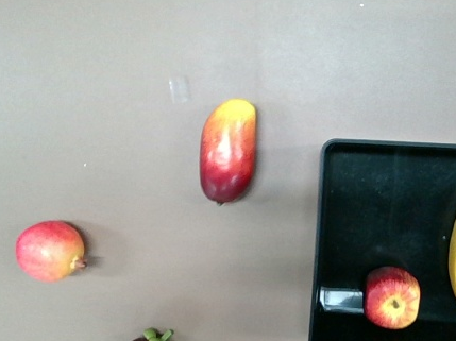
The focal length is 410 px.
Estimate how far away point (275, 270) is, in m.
0.55
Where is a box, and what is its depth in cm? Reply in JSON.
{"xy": [391, 197], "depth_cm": 50.7}
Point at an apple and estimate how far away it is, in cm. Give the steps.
Position in the image: (393, 290)
Edge pixels: (389, 328), (395, 267)
Size in the image = √((395 − 389)² + (328 − 267)²) = 61 px
Real size ≈ 7.3 cm
Distance from the camera = focal length × real size / size in the image = 410 × 7.3 / 61 = 49.1 cm
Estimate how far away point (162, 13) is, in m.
0.48
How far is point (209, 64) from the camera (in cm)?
49.1
